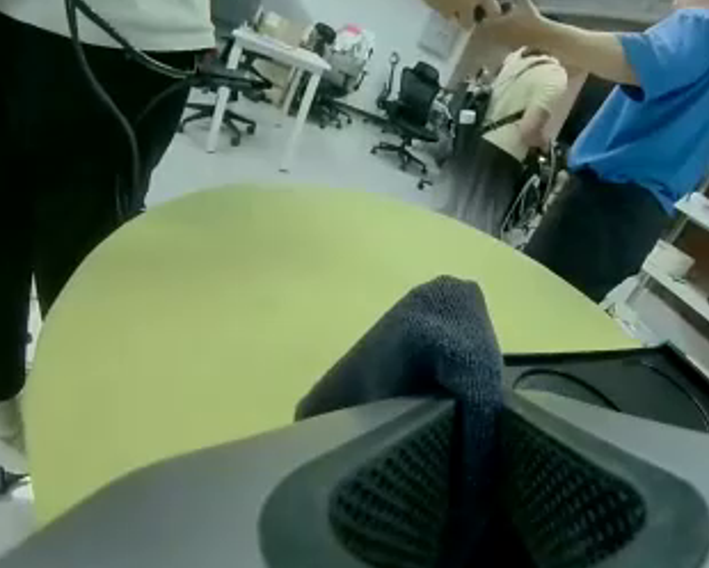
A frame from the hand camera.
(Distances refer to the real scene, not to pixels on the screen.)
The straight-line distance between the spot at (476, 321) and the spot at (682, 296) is 2219 mm.
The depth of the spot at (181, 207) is 357 mm.
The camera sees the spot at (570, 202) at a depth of 775 mm.
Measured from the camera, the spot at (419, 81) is 3721 mm away.
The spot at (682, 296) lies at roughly 1416 mm from the camera.
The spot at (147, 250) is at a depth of 293 mm.
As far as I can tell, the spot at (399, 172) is 3557 mm from the camera.
